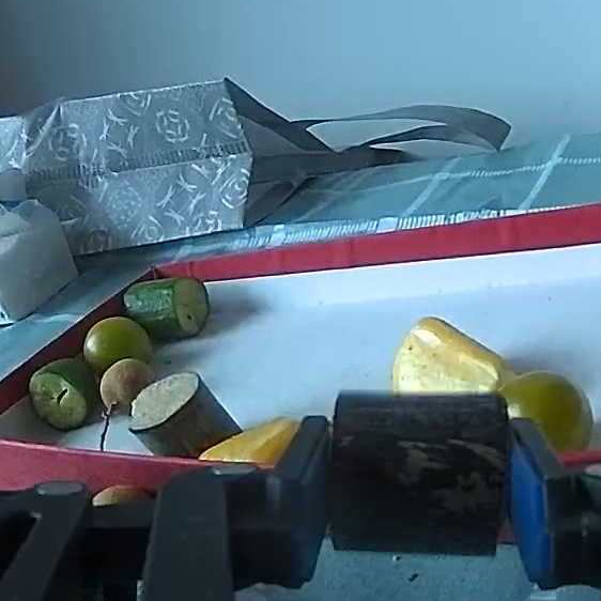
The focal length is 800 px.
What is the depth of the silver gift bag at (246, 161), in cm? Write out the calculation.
True size ≈ 10.5 cm
Endpoints: (235, 84), (255, 222)
Apparent size = sqrt((255 - 235)^2 + (222 - 84)^2) = 139 px
Depth = focal length * true size / apparent size = 800 * 10.5 / 139 = 60.4 cm
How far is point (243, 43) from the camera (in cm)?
89.6
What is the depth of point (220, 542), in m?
0.076
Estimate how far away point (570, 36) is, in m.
0.763
